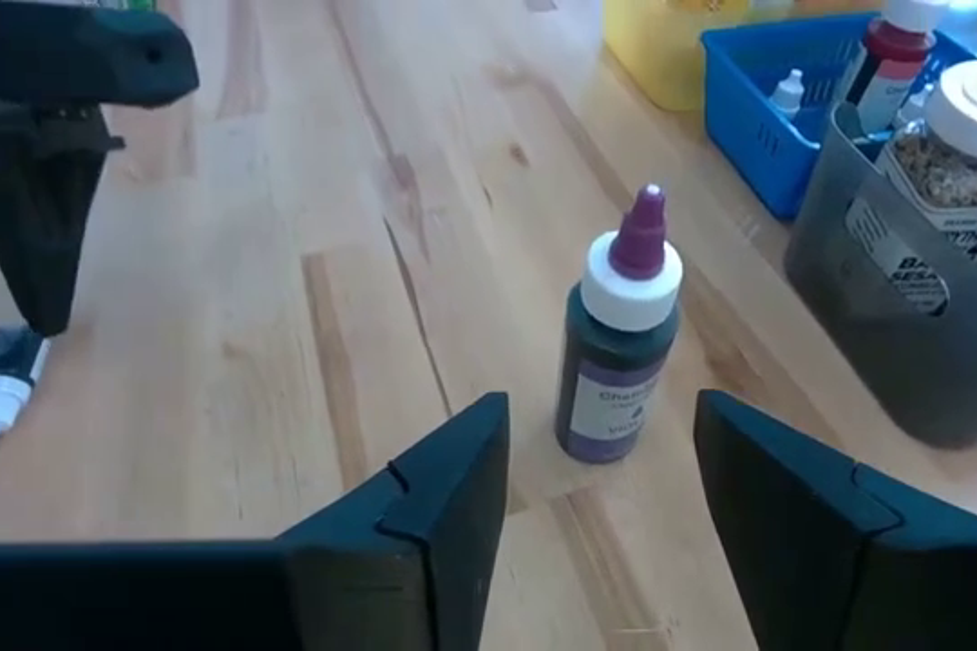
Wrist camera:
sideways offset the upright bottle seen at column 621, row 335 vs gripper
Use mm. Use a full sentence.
The lateral offset of the upright bottle seen at column 621, row 335 from the gripper fingertips is 7 mm right.
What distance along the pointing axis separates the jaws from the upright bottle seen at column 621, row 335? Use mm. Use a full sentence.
Looking down the gripper's axis, the fingertips are behind the upright bottle seen at column 621, row 335 by 61 mm.
